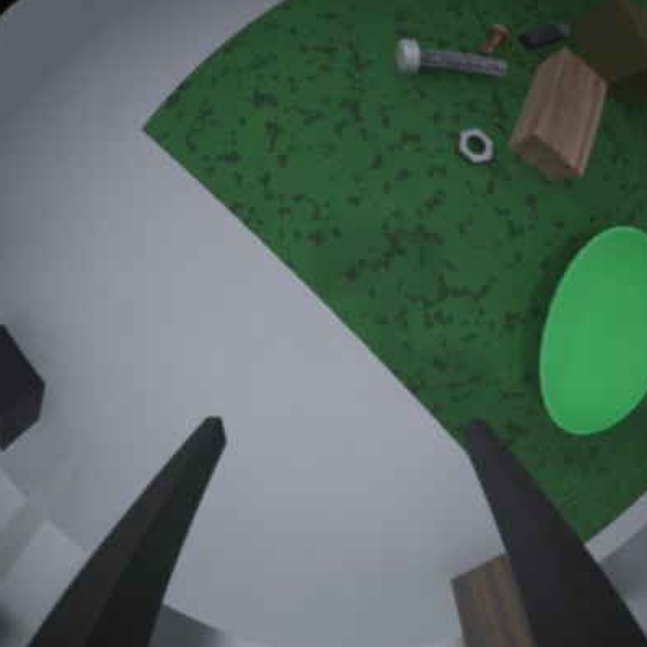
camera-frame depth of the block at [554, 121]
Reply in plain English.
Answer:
Close to 0.105 m.
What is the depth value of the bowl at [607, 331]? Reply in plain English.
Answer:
Depth: 0.161 m.
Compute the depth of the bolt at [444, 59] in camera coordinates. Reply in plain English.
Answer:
0.118 m or so.
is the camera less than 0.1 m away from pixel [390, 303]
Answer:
No.
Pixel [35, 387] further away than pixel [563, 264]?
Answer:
Yes.
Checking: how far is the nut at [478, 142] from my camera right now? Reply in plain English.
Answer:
Approximately 0.141 m.
